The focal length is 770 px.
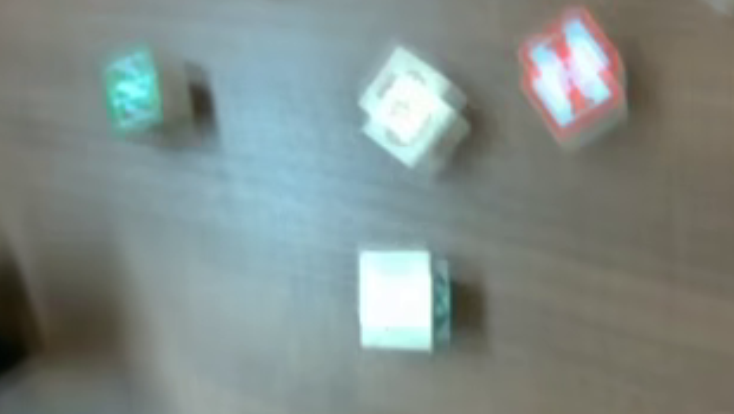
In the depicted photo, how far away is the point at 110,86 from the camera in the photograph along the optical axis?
373 mm

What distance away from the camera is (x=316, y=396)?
0.35 metres

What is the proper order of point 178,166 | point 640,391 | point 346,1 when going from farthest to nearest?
point 178,166 → point 346,1 → point 640,391

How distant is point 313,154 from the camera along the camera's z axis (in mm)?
361

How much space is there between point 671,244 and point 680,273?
0.45 inches

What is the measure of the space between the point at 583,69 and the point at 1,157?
1.067 feet

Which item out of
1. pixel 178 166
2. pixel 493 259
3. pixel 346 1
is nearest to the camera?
pixel 493 259

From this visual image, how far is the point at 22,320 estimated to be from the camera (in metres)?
0.41

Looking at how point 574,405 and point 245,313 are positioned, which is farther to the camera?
point 245,313

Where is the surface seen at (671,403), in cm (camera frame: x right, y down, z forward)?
(11.5, 7.5, 29.5)

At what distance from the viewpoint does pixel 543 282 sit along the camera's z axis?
1.043 ft

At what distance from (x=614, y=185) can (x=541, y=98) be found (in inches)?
1.92

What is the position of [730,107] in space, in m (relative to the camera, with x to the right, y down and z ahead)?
(0.141, -0.039, 0.300)

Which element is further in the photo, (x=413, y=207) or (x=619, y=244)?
(x=413, y=207)

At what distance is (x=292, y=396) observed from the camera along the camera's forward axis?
0.35 metres

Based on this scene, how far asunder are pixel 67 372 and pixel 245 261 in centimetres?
12.0

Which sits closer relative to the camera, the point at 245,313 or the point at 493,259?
the point at 493,259

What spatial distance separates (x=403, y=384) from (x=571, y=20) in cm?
16.5

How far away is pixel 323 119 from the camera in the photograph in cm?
36.2

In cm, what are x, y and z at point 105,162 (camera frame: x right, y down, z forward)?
(-14.0, -2.4, 40.6)

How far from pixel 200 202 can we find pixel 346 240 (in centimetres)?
8.2

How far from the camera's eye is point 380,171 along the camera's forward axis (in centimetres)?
34.9

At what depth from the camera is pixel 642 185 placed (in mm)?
308
